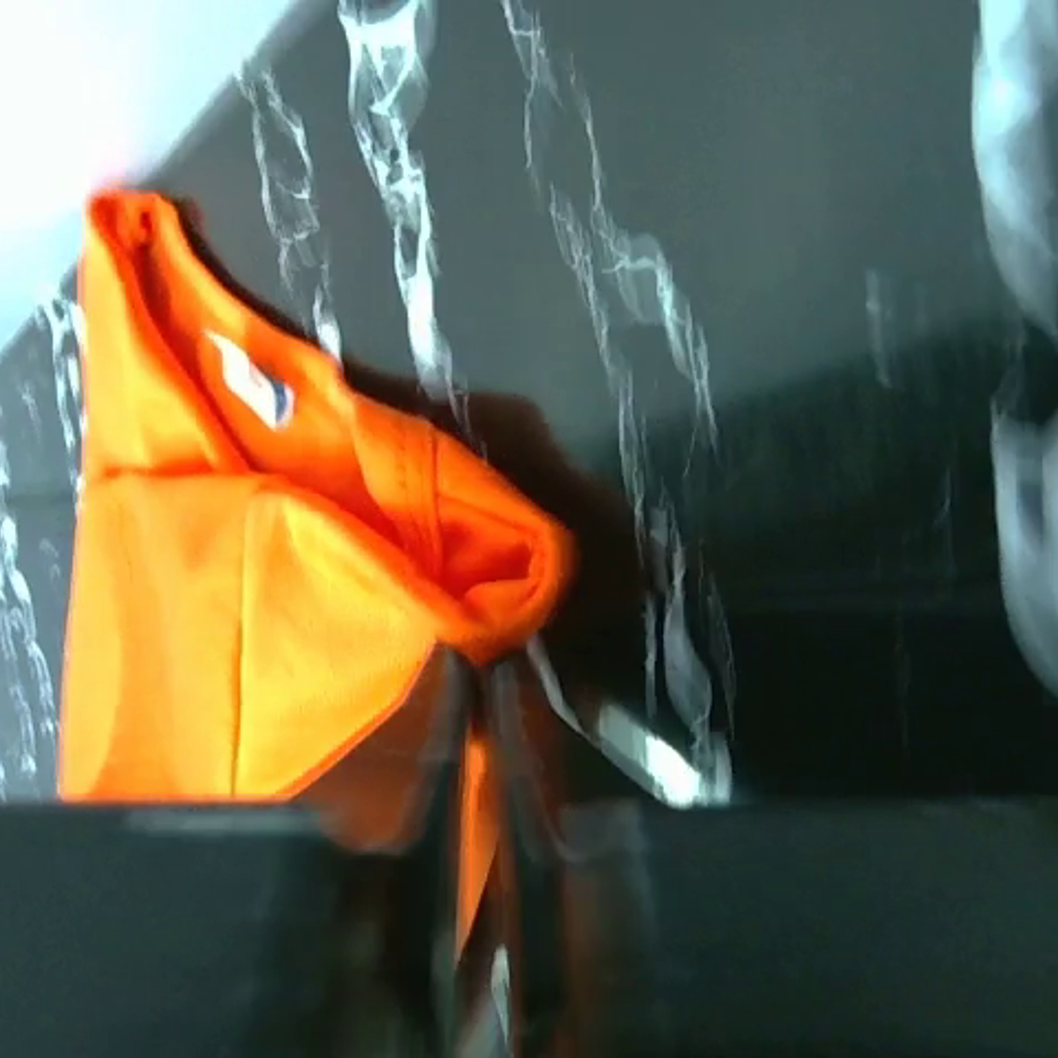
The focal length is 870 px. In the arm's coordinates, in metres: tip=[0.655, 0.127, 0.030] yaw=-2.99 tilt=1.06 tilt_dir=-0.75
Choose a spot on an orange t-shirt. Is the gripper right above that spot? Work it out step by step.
Orange t-shirt: at (289, 538)
Spot straight below the gripper: (531, 638)
Error right in the picture: about -0.058 m
Error up in the picture: about 0.015 m
Picture right, in the arm's axes = (cos(yaw), sin(yaw)) = (cos(-2.99), sin(-2.99)) = (-0.989, -0.151)
Picture up, in the arm's axes = (-sin(yaw), cos(yaw)) = (0.151, -0.989)
Move = error right * picture right + error up * picture up = -0.058 * (-0.989, -0.151) + 0.015 * (0.151, -0.989) = (0.060, -0.006) m
Target = tip + move = (0.655, 0.127) + (0.060, -0.006) = (0.715, 0.121) m
Length of the move = sqrt(0.060^2 + (-0.006)^2) = 0.060 m
Lined up (within 0.02 m)? 0.060 >= 0.02, so no
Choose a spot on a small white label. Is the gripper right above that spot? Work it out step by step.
Small white label: at (261, 391)
Spot straight below the gripper: (531, 638)
Error right in the picture: about -0.082 m
Error up in the picture: about 0.048 m
Picture right, in the arm's axes = (cos(yaw), sin(yaw)) = (cos(-2.99), sin(-2.99)) = (-0.989, -0.151)
Picture up, in the arm's axes = (-sin(yaw), cos(yaw)) = (0.151, -0.989)
Move = error right * picture right + error up * picture up = -0.082 * (-0.989, -0.151) + 0.048 * (0.151, -0.989) = (0.088, -0.035) m
Target = tip + move = (0.655, 0.127) + (0.088, -0.035) = (0.743, 0.092) m
Length of the move = sqrt(0.088^2 + (-0.035)^2) = 0.095 m
Lined up (within 0.02 m)? 0.095 >= 0.02, so no
